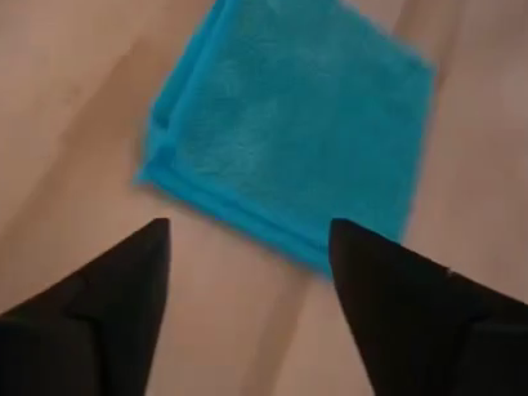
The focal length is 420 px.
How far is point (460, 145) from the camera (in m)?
0.27
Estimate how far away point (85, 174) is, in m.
0.19
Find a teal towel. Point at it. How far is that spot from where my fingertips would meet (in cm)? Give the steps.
Where the fingertips would meet: at (257, 241), depth ≈ 11.0 cm
Teal towel: at (290, 110), depth ≈ 23.3 cm
Forward = object depth - fingertip depth = 23.3 - 11.0 = 12.3 cm
Right of the fingertips ≈ 3.0 cm
Down from the fingertips ≈ -5.1 cm
Straight-line distance = √(forward² + right² + down²) = √(12.3² + 3.0² + (-5.1)²) = 13.6 cm
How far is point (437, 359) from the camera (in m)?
0.06
